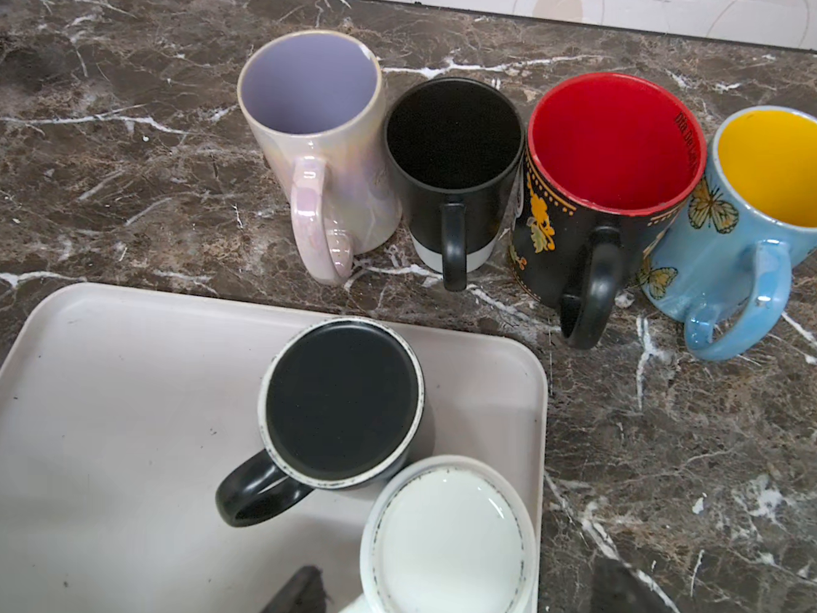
Best lateral move for the gripper to clear the black mug seen at [339, 409]: right.
Vertical direction in the photo, the white mug seen at [446, 556] to the black mug seen at [339, 409]: up.
